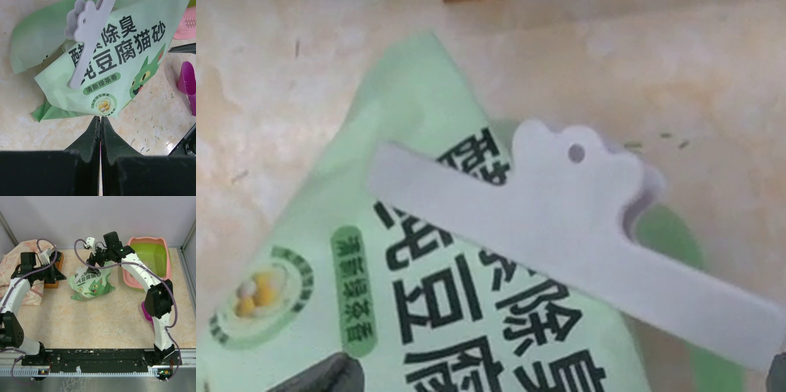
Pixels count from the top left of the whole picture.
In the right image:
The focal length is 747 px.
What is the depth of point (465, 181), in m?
0.242
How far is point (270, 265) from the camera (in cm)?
25.3
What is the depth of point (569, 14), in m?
0.393
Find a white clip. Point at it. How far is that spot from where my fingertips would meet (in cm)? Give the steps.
Where the fingertips would meet: pixel (570, 372), depth ≈ 14.9 cm
White clip: pixel (583, 246), depth ≈ 22.5 cm
Forward = object depth - fingertip depth = 22.5 - 14.9 = 7.6 cm
Right of the fingertips ≈ 0.2 cm
Down from the fingertips ≈ -2.7 cm
Total distance = √(forward² + right² + down²) = √(7.6² + 0.2² + (-2.7)²) = 8.1 cm
